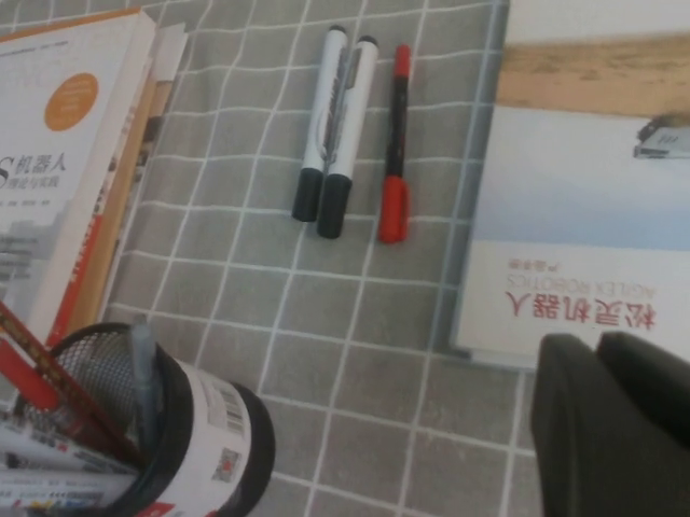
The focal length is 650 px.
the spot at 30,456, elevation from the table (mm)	98
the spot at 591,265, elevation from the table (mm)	17
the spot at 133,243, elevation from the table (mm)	0
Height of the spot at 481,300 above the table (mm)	18
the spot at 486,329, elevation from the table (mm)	18
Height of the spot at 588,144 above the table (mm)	16
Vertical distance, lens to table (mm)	323
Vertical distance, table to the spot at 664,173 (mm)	17
